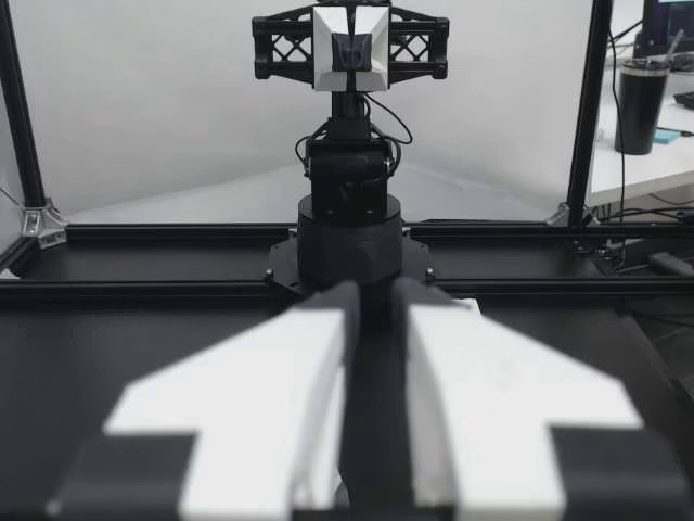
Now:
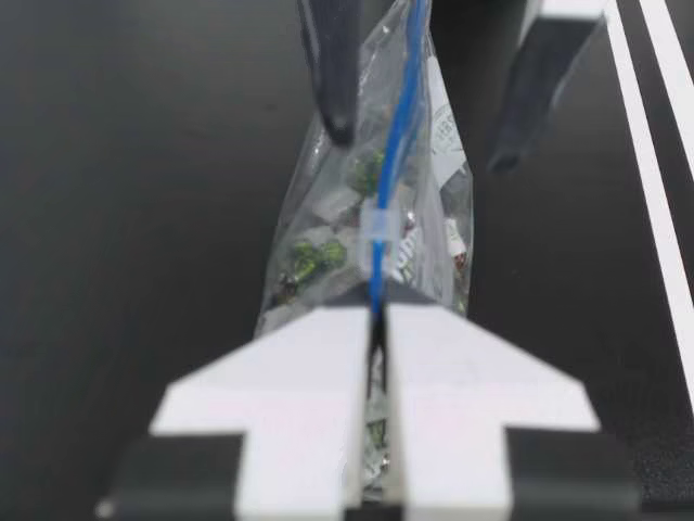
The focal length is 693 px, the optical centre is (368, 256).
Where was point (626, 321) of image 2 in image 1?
out of view
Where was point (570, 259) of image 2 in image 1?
out of view
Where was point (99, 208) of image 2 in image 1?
out of view
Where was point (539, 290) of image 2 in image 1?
out of view
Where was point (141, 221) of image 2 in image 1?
out of view
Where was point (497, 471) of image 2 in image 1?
on the gripper
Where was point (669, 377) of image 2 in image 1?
out of view
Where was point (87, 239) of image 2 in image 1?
out of view
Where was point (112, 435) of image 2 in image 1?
out of view
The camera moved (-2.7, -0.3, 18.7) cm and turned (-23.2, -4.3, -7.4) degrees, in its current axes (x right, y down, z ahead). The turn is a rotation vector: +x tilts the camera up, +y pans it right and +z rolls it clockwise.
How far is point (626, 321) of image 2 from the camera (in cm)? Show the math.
Match in image 1: out of view, so can't triangulate
Estimated depth ≈ 30.1 cm
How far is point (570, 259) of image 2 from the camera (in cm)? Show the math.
Match in image 1: out of view, so can't triangulate
Estimated depth ≈ 32.0 cm
